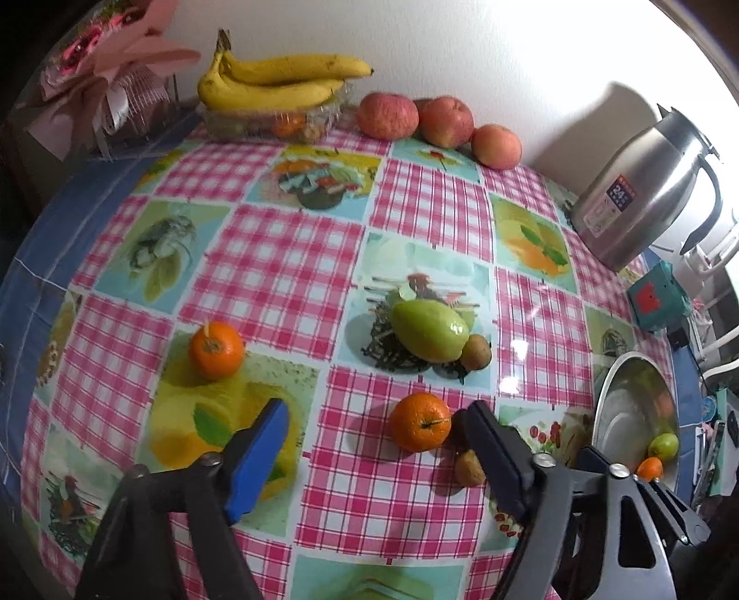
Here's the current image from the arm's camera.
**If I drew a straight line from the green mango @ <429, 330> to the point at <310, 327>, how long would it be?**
8.1 cm.

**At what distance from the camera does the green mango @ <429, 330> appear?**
17.2 cm.

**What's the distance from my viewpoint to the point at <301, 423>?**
16.7 cm.

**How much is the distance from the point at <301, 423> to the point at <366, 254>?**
13.9 cm.

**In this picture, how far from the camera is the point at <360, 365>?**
18.9 cm.

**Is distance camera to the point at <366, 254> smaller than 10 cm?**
No.

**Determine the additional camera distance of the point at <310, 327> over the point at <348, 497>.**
4.2 cm.

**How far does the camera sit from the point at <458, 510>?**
15.7 cm.

